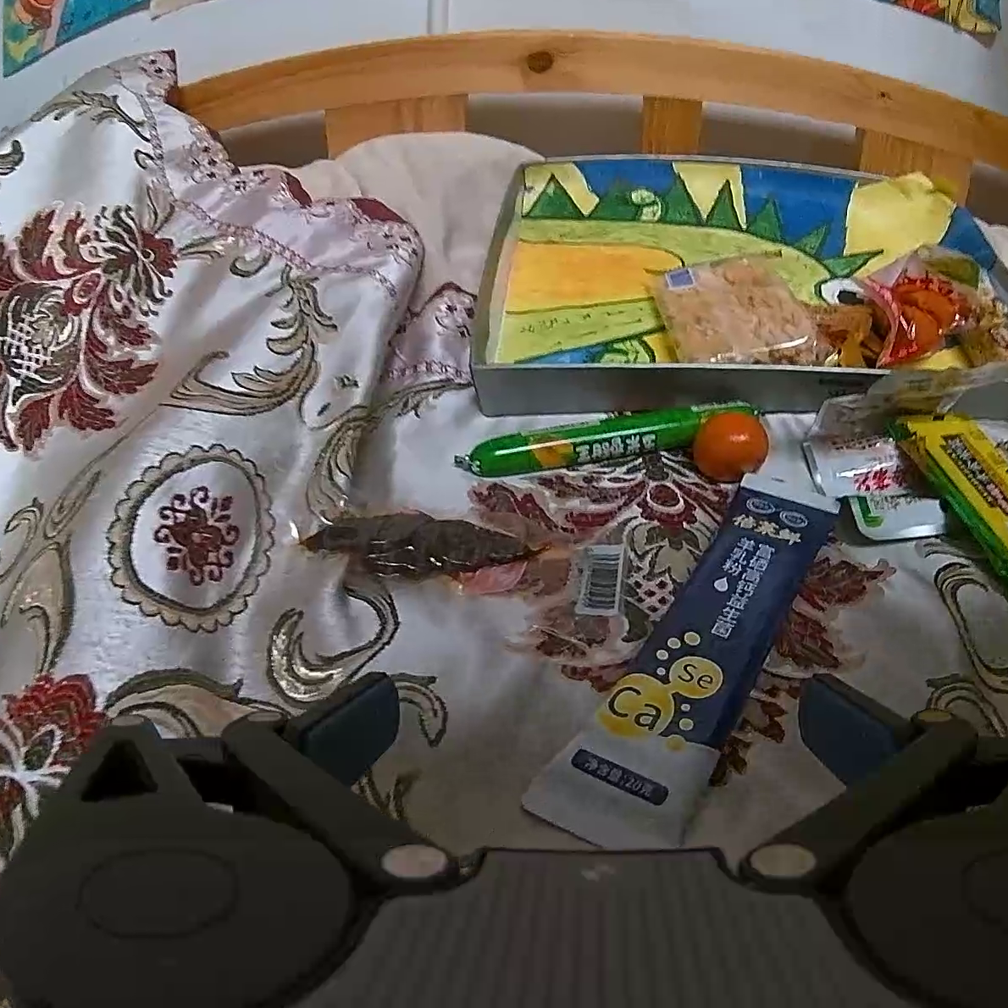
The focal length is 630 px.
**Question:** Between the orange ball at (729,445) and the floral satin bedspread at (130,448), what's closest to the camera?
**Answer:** That would be the floral satin bedspread.

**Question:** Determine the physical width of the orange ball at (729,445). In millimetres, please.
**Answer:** It measures about 35 millimetres.

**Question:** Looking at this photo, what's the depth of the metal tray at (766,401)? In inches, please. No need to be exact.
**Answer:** It's about 12 inches away.

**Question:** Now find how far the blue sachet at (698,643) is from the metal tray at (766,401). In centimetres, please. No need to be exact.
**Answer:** Around 15 centimetres.

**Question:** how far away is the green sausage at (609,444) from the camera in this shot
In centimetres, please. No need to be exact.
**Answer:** That's 28 centimetres.

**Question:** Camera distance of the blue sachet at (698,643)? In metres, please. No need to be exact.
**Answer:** 0.20 metres or so.

